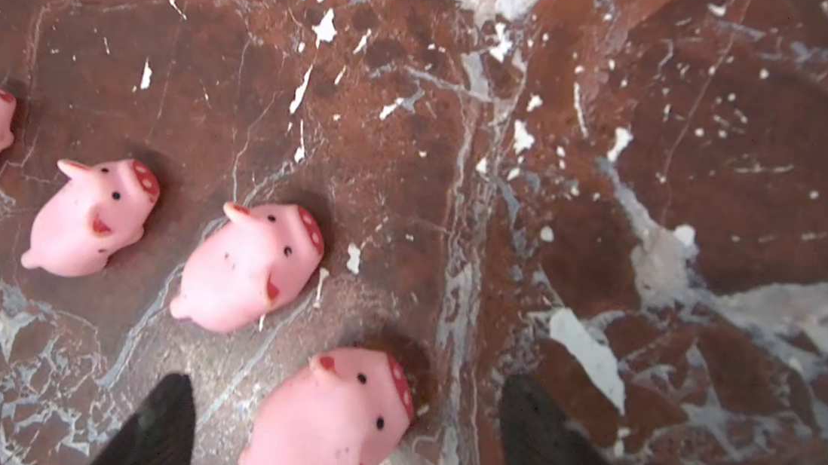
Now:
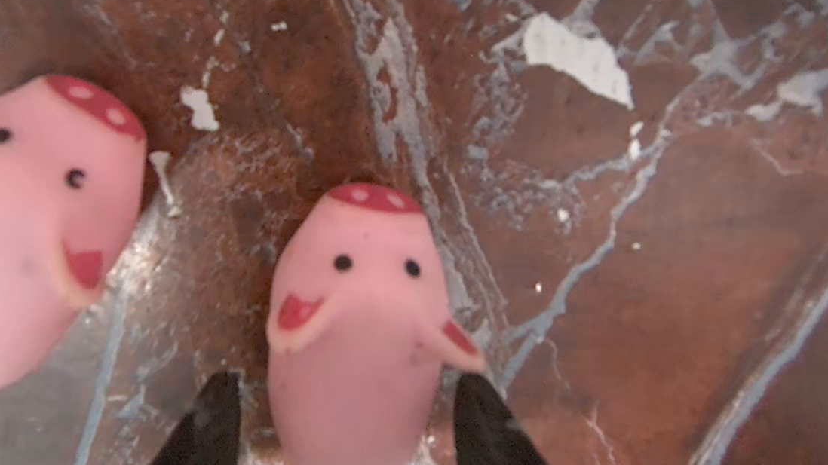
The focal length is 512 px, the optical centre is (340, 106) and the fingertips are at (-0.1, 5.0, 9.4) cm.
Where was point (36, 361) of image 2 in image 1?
[234, 327]
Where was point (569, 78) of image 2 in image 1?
[577, 363]
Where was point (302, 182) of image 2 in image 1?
[385, 329]
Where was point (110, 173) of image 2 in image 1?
[302, 257]
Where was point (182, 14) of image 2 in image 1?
[367, 208]
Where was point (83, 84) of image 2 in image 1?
[310, 217]
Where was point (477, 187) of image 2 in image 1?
[490, 401]
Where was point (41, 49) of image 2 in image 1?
[302, 194]
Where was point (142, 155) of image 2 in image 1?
[318, 262]
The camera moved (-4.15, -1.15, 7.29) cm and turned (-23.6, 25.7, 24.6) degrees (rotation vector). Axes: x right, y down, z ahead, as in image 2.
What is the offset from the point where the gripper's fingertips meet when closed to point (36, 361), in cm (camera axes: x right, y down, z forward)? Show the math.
Same point in image 1: (234, 327)
Lens distortion: small
Corrected for the turn = (234, 327) rotated by (23.6, -25.7, -24.6) degrees = (56, 200)
Shift in y = 200 - 361 = -161 px
Pixels from centre = 200 - 106 = 94 px
Depth = (focal length · move down - pixels from centre · move ahead) / shift = (512 · (-1.15) - 94 · 7.29) / (-161) = (-588.8 - 685.26) / (-161) = -1274.06 / (-161) = 7.9 cm
Right of the camera ≈ -4.7 cm
Down from the camera ≈ 3.7 cm
Offset = (right, down, depth) - fingertips = (-4.7, 3.7, 7.9) - (-0.1, 5.0, 9.4) = (-4.6, -1.3, -1.5) cm
Is that point where the fingertips would close? no
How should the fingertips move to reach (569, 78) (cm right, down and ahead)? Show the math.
Same point in image 1: (577, 363)
Lens distortion: small
Corrected for the turn = (577, 363) rotated by (23.6, -25.7, -24.6) degrees = (356, 69)
Shift in x = 356 - 569 = -213 px
Pixels from centre = 356 - 340 = 16 px
Depth = (focal length · move right - pixels from centre · move ahead) / shift = (512 · (-4.15) - 16 · 7.29) / (-213) = (-2124.8 - 116.64) / (-213) = -2241.44 / (-213) = 10.5 cm
Right of the camera = (x - centre x) · depth / focal length = (569 - 340) · 10.5 / 512 = 4.7 cm
Down from the camera = (y - centre y) · depth / focal length = (78 - 106) · 10.5 / 512 = -0.6 cm
Offset = (right, down, depth) - fingertips = (4.7, -0.6, 10.5) - (-0.1, 5.0, 9.4) = (4.8, -5.6, 1.1) cm
Is that point where the fingertips would close? no
